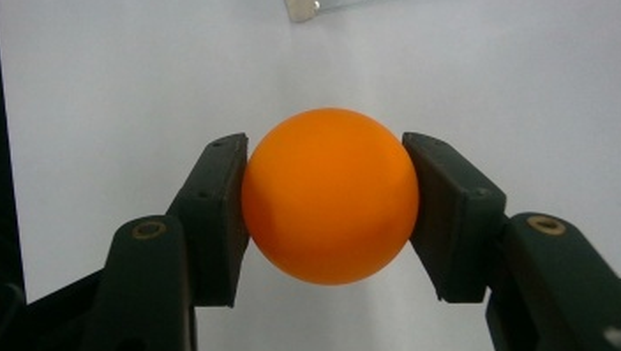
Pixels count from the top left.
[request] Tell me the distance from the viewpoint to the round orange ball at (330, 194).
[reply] 8.3 centimeters
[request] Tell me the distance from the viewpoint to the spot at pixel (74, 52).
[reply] 19.6 centimeters
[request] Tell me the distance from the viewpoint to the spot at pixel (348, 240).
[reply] 8.3 centimeters
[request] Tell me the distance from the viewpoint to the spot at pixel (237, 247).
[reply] 8.6 centimeters
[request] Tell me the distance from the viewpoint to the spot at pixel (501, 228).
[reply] 7.7 centimeters
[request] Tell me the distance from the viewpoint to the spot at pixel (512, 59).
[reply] 17.6 centimeters
